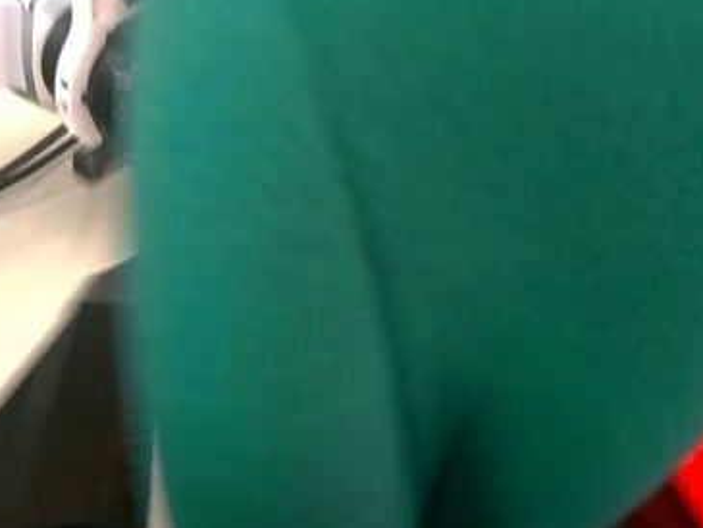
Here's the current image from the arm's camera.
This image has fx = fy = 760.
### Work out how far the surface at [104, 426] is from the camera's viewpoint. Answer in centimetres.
The camera is 6.3 cm from the surface at [104, 426].

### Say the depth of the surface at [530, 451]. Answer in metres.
It's 0.061 m away.

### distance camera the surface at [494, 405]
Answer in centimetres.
6.0 cm or so.

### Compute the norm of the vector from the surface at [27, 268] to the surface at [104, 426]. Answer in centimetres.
They're about 28.8 cm apart.

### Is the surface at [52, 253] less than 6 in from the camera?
no

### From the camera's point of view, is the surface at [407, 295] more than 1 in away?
yes

